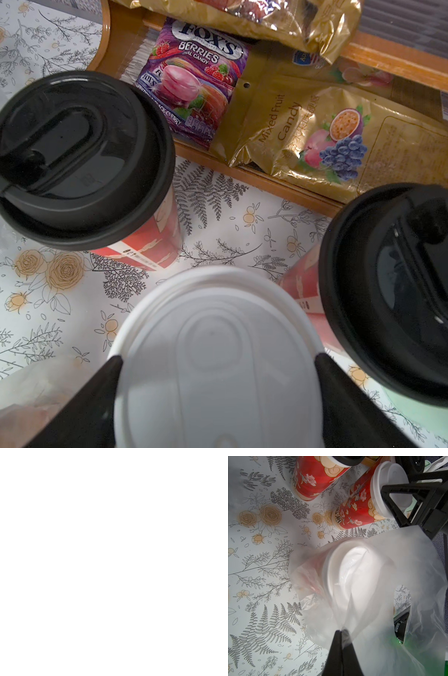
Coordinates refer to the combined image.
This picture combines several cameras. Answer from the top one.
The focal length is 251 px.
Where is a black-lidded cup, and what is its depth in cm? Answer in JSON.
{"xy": [75, 156], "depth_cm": 10.9}
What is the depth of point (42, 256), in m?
0.278
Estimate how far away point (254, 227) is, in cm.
29.3
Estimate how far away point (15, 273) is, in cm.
27.1
